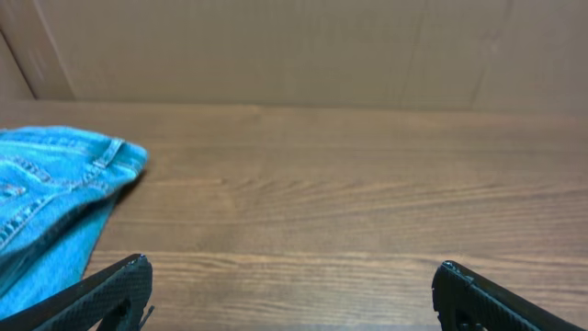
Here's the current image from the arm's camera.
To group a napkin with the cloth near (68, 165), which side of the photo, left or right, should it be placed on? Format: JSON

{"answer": "left"}

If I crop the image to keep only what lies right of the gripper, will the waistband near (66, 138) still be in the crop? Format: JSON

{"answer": "no"}

